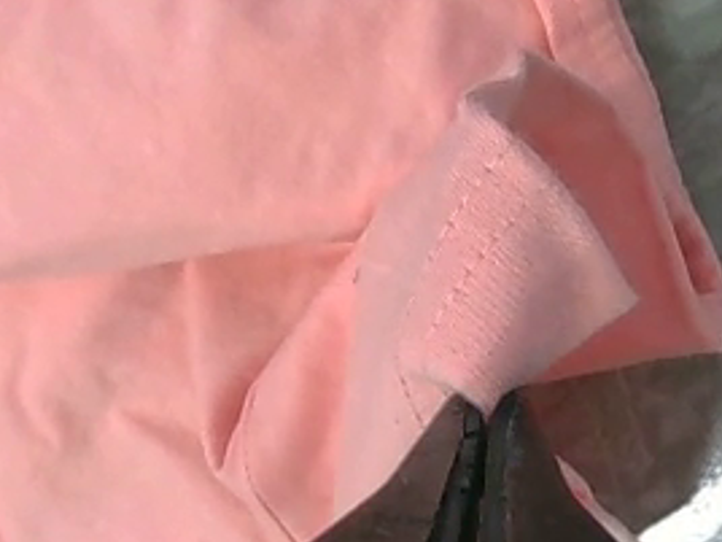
Prompt: Along the viewing direction, how far away is point column 666, row 84 (millimetres)?
Response: Roughly 227 millimeters.

Prompt: What's the extra depth of point column 257, row 271 beyond point column 241, row 141 (millimetres)?
Response: Roughly 39 millimeters.

Prompt: Point column 146, row 276 or point column 658, row 424, which one's closer?
Response: Point column 658, row 424.

Prompt: So how far away from us is point column 92, row 152 in this picture (millimetres)?
Response: Roughly 253 millimeters.

Prompt: Point column 92, row 152 to point column 666, row 84, how far (millimetres)?
Response: Roughly 130 millimeters.

Prompt: Tell me the distance from the camera to point column 666, row 432. Measure in millimetres.
Response: Roughly 242 millimeters.

